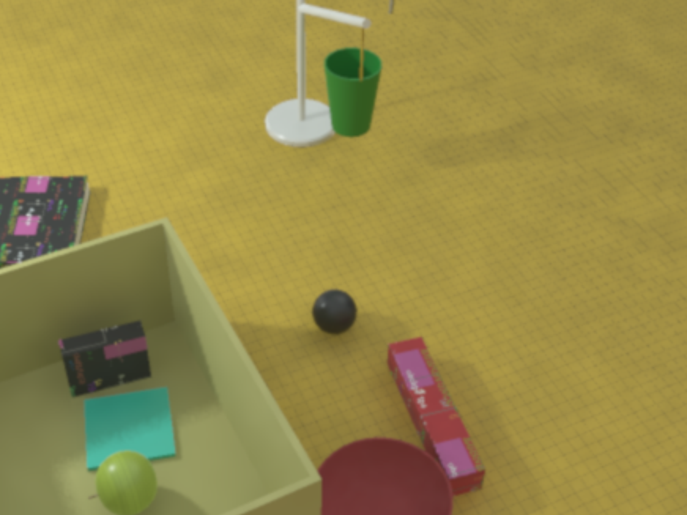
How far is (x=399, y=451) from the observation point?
46.53 inches

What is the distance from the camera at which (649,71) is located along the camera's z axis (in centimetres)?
178.2

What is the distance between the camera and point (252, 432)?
1.147m

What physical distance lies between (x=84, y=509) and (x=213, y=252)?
1.350 feet

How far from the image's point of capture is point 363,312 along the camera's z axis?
4.493ft

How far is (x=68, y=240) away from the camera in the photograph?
55.58 inches

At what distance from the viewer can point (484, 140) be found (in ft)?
5.359

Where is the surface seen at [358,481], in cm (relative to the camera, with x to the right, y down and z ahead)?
(1.7, 24.5, 117.9)

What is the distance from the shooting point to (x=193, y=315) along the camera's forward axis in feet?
4.066

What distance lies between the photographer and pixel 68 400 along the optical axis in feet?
4.119

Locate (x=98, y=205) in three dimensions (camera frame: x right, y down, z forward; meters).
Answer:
(-0.345, -0.074, 1.505)

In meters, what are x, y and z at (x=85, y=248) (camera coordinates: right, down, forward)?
(-0.289, -0.011, 1.201)

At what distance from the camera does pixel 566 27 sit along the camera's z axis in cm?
187.7
